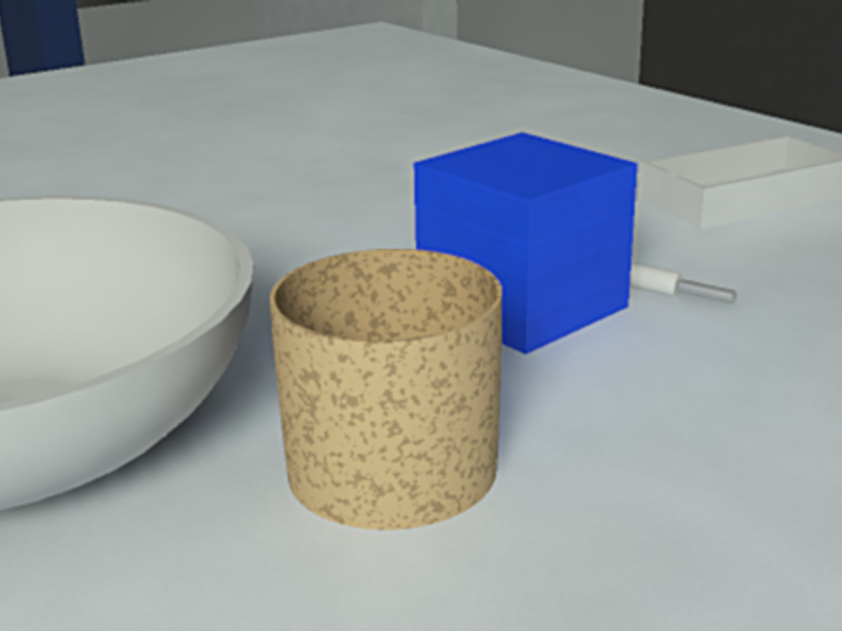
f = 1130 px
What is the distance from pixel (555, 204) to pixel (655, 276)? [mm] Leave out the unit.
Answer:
59
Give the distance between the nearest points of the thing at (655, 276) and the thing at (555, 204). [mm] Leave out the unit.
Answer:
8
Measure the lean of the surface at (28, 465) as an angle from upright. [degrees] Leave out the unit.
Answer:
24
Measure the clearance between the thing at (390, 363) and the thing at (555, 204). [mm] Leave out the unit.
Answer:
42
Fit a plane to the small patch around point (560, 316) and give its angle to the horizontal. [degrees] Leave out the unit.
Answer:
90
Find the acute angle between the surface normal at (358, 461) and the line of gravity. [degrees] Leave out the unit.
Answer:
89
